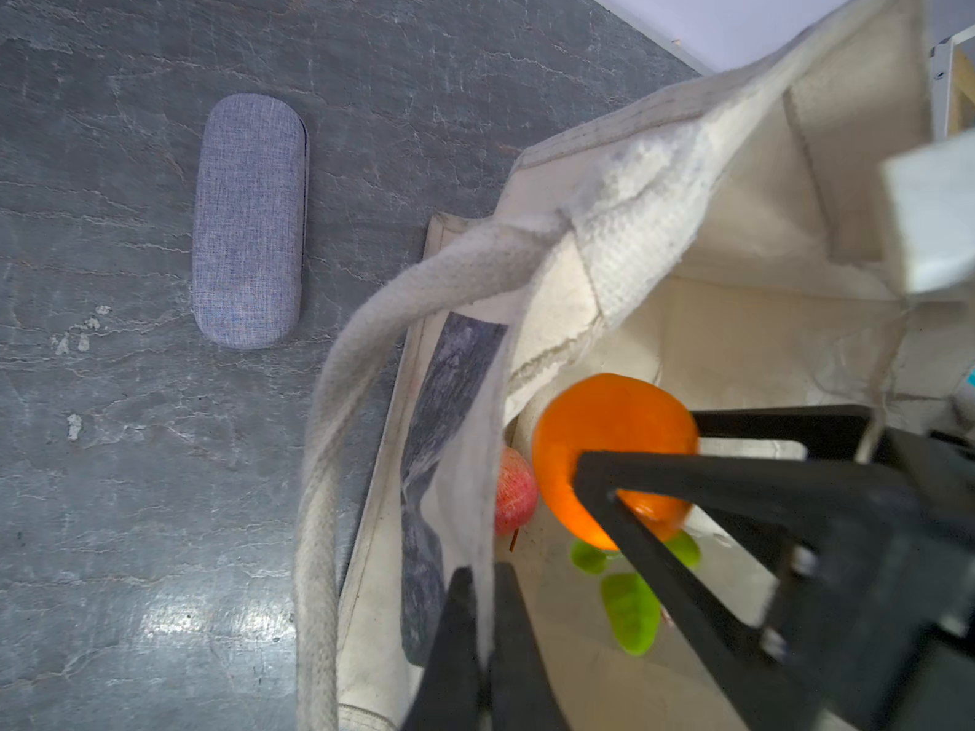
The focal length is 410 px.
The answer for where the red apple is vertically in the image relative to the grey case at (252, 173) is down.
Compared with the red apple, the grey case at (252, 173) sits to the left in the photo.
